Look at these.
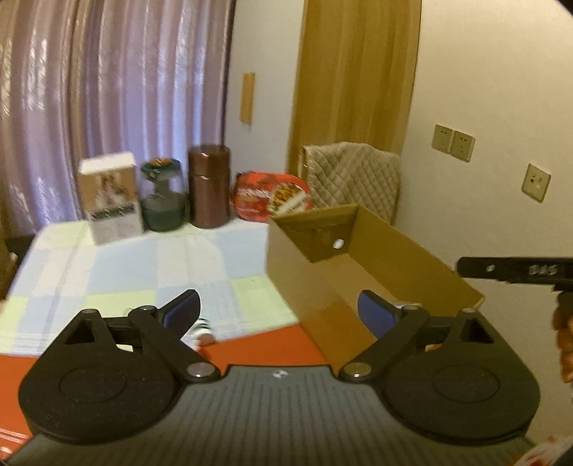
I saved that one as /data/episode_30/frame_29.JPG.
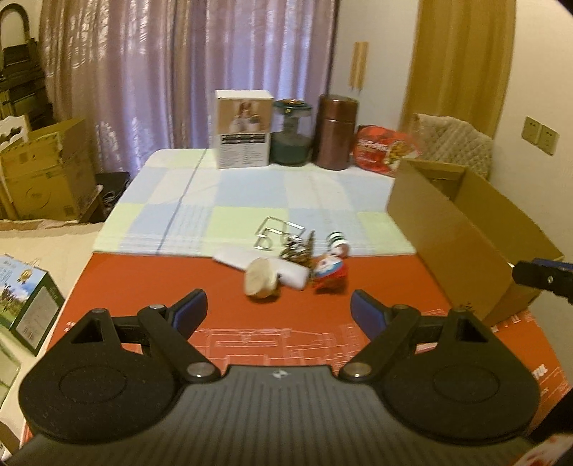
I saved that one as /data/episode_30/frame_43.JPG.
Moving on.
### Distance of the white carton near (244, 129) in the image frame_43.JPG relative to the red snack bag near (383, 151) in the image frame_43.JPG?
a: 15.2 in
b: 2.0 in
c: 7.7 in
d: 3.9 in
a: 15.2 in

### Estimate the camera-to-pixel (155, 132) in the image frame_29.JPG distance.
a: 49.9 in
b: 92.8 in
a: 49.9 in

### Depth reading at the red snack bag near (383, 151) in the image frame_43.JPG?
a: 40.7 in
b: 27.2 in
b: 27.2 in

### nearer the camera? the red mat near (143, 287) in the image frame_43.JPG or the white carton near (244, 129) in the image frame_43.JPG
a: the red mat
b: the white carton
a: the red mat

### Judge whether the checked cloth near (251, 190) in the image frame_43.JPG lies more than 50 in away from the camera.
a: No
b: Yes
a: No

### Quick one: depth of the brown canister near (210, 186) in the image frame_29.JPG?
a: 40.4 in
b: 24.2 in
b: 24.2 in

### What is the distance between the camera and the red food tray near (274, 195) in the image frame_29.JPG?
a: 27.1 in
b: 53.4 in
a: 27.1 in

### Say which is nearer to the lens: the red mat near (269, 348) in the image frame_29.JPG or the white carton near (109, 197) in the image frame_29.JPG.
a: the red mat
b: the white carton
a: the red mat

